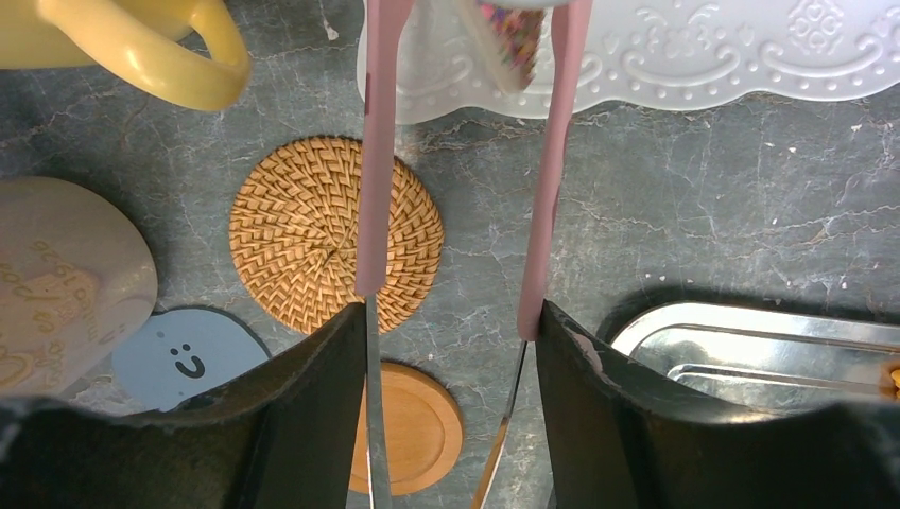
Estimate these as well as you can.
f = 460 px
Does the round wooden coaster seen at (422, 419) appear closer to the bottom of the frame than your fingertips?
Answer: yes
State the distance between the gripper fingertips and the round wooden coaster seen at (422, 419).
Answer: 4.7 in
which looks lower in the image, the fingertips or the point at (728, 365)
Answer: the point at (728, 365)
